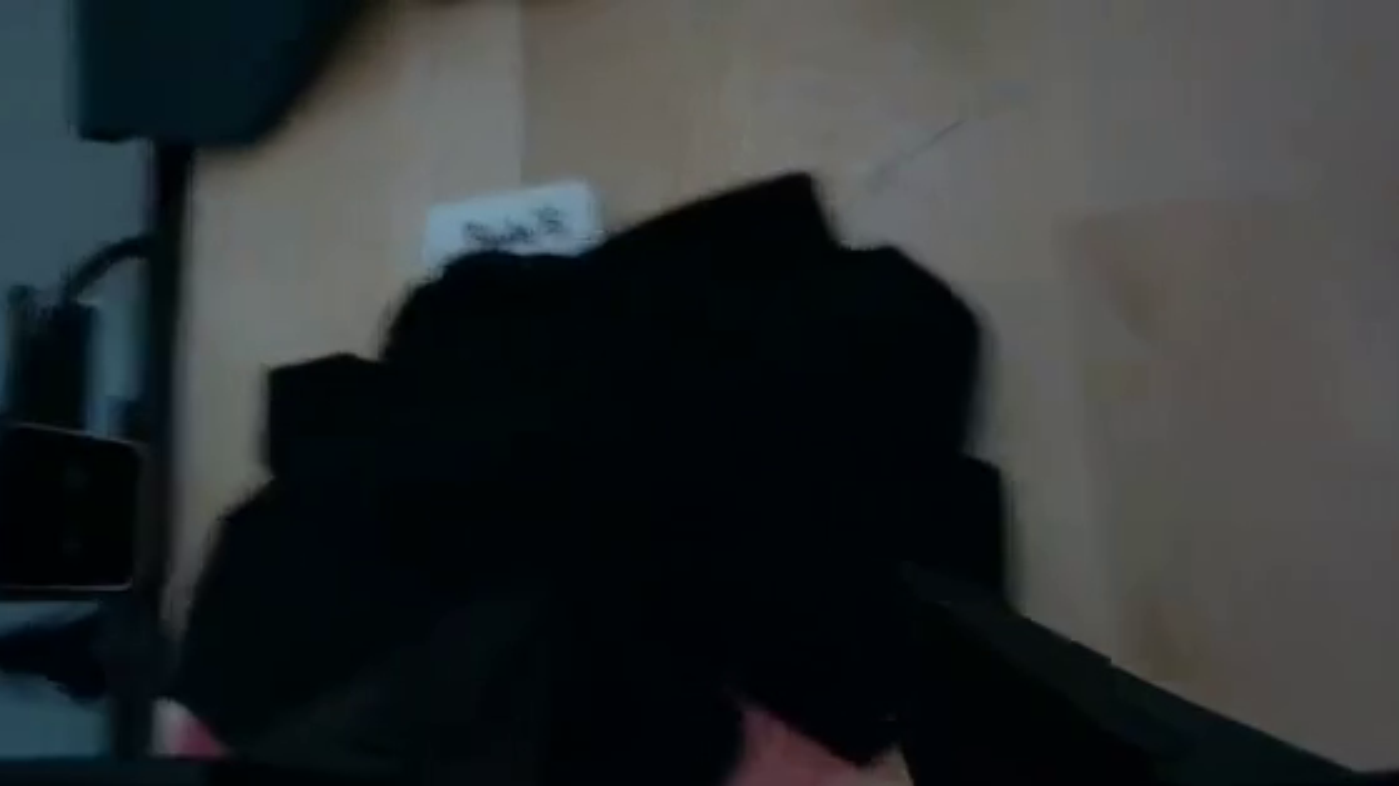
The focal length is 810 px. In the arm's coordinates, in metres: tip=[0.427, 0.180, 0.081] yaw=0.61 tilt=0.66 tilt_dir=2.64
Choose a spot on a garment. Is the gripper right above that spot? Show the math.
Garment: at (644, 441)
Spot straight below the gripper: (774, 605)
Gap right in the picture: about -0.022 m
Gap up in the picture: about 0.030 m
Picture right, in the arm's axes = (cos(yaw), sin(yaw)) = (cos(0.61), sin(0.61)) = (0.820, 0.573)
Picture up, in the arm's axes = (-sin(yaw), cos(yaw)) = (-0.573, 0.820)
Move = gap right * picture right + gap up * picture up = -0.022 * (0.820, 0.573) + 0.030 * (-0.573, 0.820) = (-0.035, 0.012) m
New position = tip + move = (0.427, 0.180) + (-0.035, 0.012) = (0.392, 0.192) m
Distance to move = sqrt((-0.035)^2 + 0.012^2) = 0.037 m
Lined up (within 0.02 m)? 0.037 >= 0.02, so no
